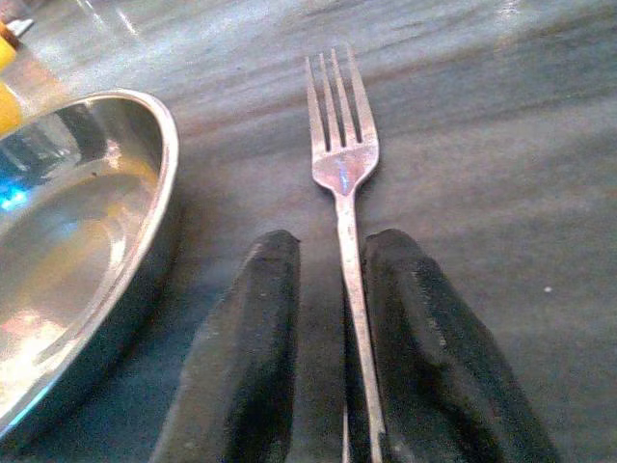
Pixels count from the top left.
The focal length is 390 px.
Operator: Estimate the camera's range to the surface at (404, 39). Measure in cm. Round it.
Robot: 15
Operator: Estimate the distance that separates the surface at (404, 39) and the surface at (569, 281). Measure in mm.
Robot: 109
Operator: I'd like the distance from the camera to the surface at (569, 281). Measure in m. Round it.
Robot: 0.08
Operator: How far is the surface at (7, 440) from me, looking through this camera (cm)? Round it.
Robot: 8
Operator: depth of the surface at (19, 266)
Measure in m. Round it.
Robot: 0.16
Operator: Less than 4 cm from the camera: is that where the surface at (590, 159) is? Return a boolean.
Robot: False
